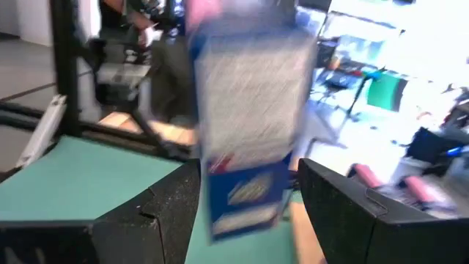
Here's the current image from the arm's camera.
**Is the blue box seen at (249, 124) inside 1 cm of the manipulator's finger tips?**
No.

